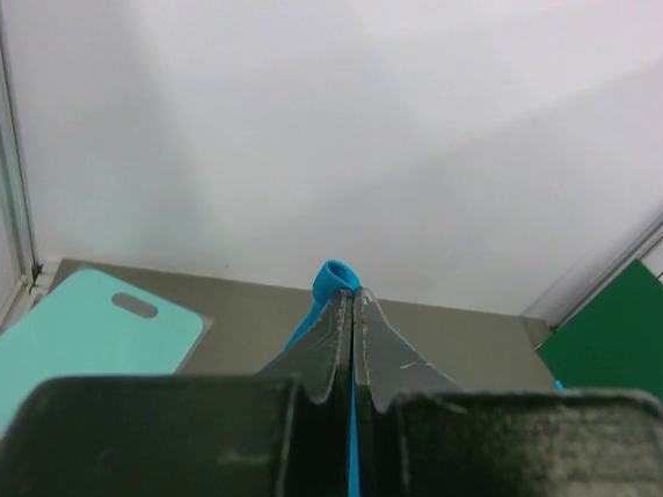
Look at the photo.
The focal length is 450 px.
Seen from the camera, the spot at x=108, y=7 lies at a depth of 568 millimeters.
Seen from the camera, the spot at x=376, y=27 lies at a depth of 610 millimeters.
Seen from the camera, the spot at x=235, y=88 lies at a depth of 655 millimeters.
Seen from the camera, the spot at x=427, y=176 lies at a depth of 799 millimeters.
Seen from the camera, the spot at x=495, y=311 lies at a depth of 1108 millimeters.
